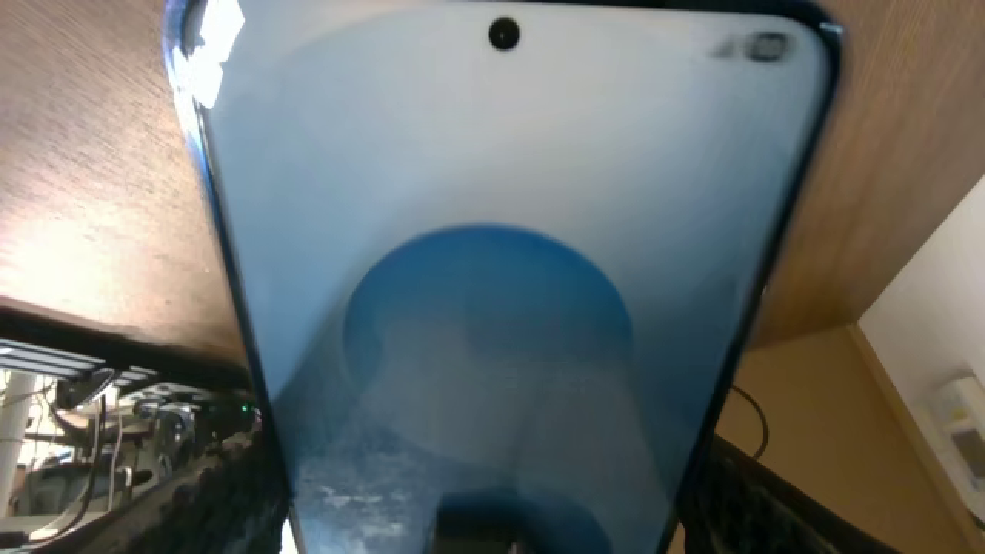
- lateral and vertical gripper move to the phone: Right: 0.2 cm; up: 5.7 cm.
